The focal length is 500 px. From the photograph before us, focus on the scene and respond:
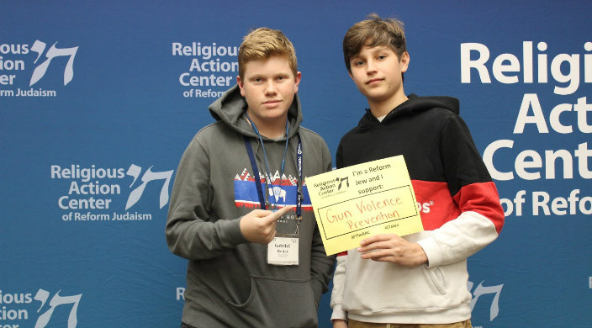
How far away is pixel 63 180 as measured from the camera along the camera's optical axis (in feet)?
8.23

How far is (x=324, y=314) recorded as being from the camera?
2.59m

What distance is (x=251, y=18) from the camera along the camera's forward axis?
2561mm

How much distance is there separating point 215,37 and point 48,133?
96 cm

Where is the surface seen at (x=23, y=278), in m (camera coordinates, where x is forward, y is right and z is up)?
(2.49, -1.35, -0.57)

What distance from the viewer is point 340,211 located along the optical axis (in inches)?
64.4

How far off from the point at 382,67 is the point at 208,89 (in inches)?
42.3

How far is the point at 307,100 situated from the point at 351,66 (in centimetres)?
72

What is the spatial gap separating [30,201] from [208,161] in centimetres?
128

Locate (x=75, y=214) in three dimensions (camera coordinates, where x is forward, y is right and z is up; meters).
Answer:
(2.51, -1.10, -0.25)

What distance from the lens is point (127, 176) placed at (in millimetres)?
2525

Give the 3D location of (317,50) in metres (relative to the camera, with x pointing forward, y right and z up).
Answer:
(2.58, 0.11, 0.58)

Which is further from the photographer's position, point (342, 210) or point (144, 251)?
point (144, 251)

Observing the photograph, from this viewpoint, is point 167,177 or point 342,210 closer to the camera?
point 342,210

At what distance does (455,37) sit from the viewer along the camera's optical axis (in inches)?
103

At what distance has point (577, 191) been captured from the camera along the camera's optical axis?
2646 millimetres

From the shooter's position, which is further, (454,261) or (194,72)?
(194,72)

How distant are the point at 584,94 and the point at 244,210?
2.00 metres

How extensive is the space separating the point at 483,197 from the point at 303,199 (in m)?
0.61

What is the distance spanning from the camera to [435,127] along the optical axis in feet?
5.66

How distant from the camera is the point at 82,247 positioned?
8.23ft
